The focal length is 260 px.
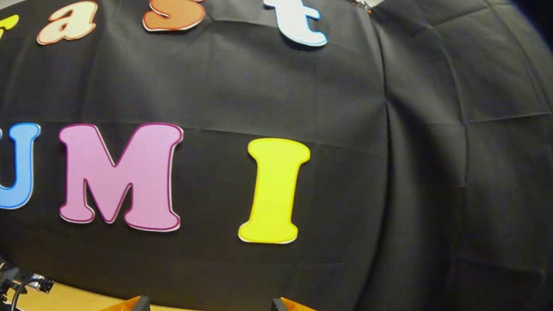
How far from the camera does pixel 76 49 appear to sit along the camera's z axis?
529 millimetres

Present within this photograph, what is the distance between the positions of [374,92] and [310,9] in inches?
15.17

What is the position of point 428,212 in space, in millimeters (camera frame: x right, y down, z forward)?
(450, 160, 617)

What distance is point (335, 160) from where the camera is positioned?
27.81 inches

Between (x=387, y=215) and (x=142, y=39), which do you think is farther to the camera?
(x=387, y=215)

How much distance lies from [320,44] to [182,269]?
2.838 feet

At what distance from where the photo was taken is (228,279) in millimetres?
619

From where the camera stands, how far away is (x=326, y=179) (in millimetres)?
695

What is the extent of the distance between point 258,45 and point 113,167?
559 mm

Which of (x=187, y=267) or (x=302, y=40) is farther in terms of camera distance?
(x=302, y=40)

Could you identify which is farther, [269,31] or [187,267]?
[269,31]

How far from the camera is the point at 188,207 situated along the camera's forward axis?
0.592 metres

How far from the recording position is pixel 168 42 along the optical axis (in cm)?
60.9

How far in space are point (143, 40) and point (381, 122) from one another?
30.24 inches

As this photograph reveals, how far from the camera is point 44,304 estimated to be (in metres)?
0.374

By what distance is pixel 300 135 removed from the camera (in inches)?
26.82

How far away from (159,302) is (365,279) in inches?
27.09

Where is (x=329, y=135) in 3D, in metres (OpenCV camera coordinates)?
(0.152, -0.065, 0.706)

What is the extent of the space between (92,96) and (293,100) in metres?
0.555

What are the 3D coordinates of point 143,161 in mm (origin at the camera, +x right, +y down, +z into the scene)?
(-327, 12, 564)

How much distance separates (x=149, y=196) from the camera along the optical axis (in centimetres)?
56.3
